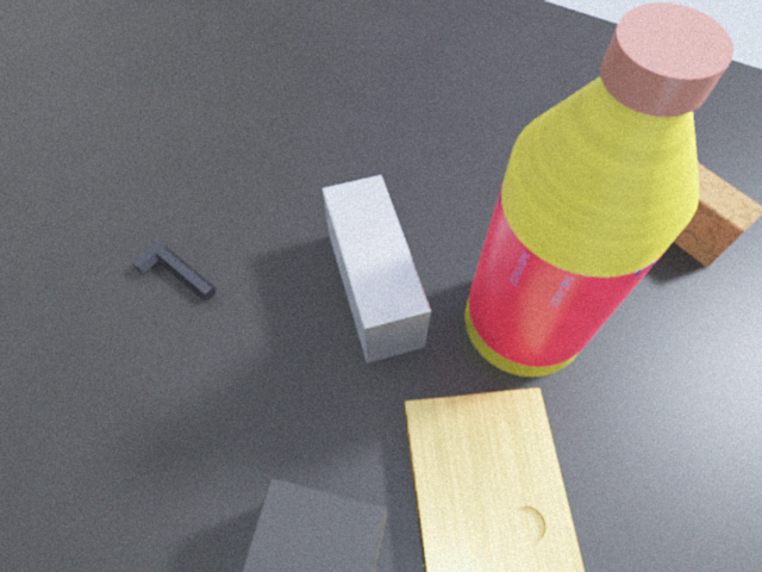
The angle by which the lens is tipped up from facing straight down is 28°.
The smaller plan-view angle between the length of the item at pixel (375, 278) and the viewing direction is 16°.
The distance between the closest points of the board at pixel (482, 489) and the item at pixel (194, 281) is 12.1 centimetres.
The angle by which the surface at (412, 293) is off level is 0°.
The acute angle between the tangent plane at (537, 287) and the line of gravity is 0°.
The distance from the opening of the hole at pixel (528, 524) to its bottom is 0.3 centimetres.
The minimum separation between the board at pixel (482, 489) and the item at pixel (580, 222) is 1.0 centimetres.
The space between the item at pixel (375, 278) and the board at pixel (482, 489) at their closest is 2.8 centimetres.
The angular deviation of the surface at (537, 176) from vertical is 29°.
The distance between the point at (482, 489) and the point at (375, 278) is 10.6 centimetres.
